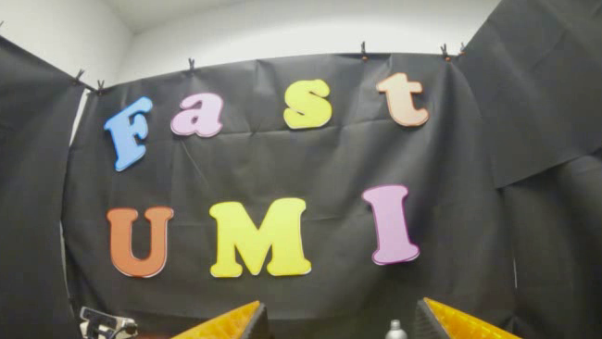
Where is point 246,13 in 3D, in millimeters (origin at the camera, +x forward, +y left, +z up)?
(2063, 469, 1416)

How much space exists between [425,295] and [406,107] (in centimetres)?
84.3

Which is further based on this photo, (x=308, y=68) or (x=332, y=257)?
(x=308, y=68)

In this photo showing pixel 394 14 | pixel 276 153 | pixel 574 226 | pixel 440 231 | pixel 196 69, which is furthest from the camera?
pixel 394 14

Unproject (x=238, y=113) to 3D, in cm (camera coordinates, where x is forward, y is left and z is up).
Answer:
(125.6, 27.3, 27.5)

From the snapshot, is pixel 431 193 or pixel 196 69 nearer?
pixel 431 193

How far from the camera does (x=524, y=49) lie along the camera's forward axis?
75.1cm

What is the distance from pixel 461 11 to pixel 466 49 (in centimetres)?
118.2

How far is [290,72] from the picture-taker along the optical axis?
52.71 inches

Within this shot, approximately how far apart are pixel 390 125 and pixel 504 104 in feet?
1.56

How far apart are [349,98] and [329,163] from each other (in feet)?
1.18

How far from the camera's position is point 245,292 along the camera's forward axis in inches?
36.70

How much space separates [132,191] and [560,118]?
1.55 m

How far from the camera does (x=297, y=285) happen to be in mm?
932

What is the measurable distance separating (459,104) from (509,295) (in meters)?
0.93

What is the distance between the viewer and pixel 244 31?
193.9 cm

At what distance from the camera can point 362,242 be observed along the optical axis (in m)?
0.97

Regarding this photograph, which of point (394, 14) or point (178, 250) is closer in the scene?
point (178, 250)

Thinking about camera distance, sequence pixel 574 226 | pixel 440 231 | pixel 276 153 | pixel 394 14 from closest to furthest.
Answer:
pixel 574 226, pixel 440 231, pixel 276 153, pixel 394 14

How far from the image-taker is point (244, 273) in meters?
0.96

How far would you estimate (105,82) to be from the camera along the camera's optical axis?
1.31 m

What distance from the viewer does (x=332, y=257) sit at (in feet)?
3.15

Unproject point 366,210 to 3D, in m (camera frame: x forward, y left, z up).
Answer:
(1.019, -0.228, -0.163)
